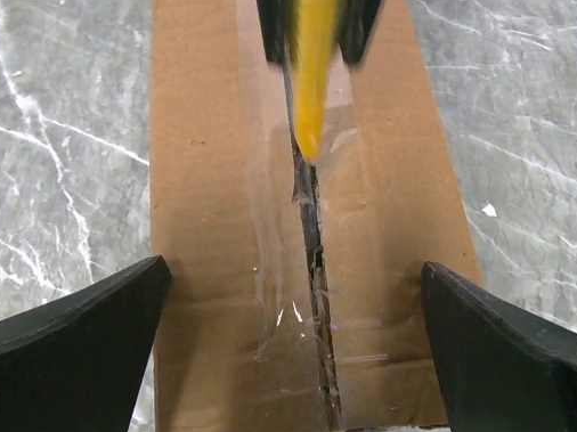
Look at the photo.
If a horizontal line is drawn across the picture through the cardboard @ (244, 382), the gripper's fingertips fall above it.
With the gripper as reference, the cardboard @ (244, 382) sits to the left.
